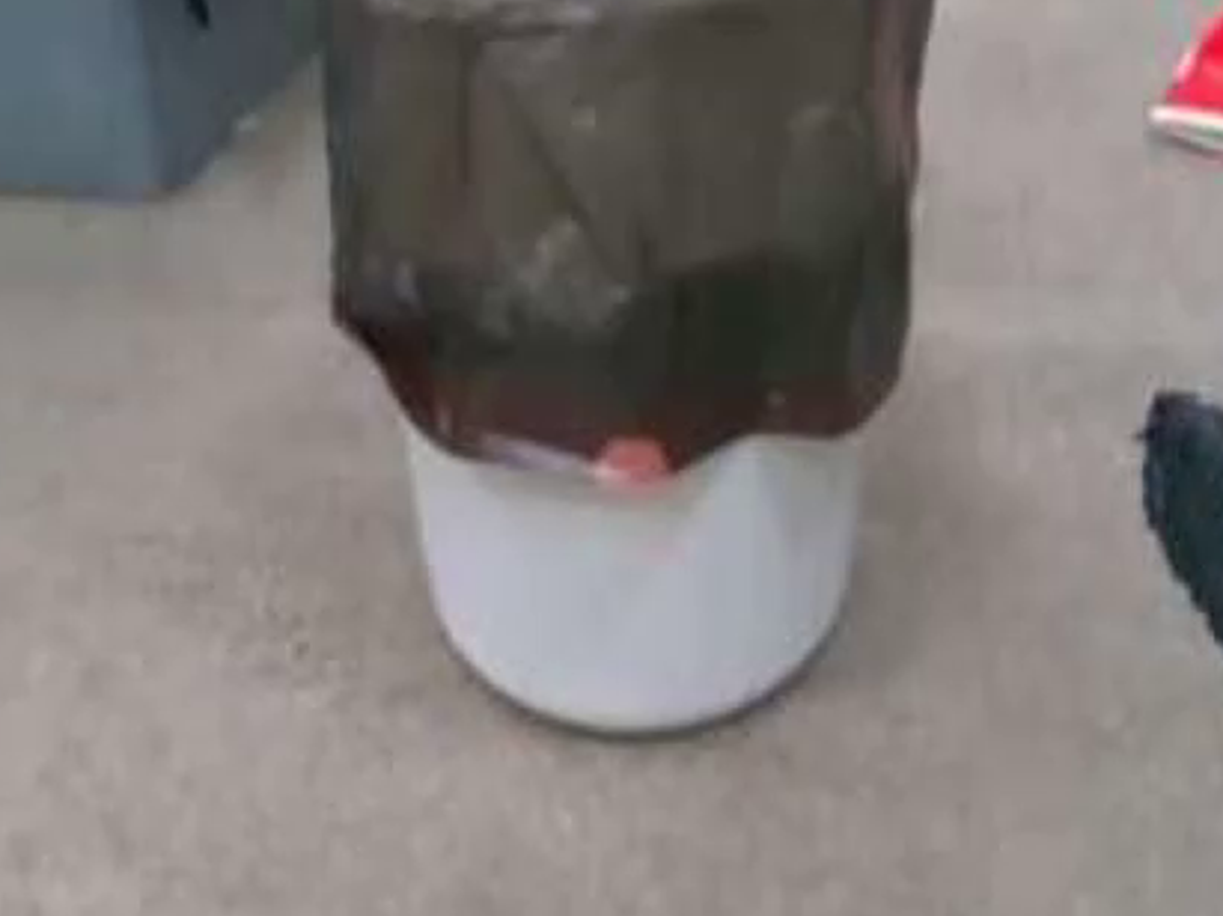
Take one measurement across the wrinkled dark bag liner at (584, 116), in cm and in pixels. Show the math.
Physical size ≈ 19.9 cm
Endpoints: (327, 123), (913, 108)
Size in the image = √((913 − 327)² + (123 − 108)²) = 586 px
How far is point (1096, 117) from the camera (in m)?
0.927
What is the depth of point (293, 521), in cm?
72.1
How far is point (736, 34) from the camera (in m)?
0.429
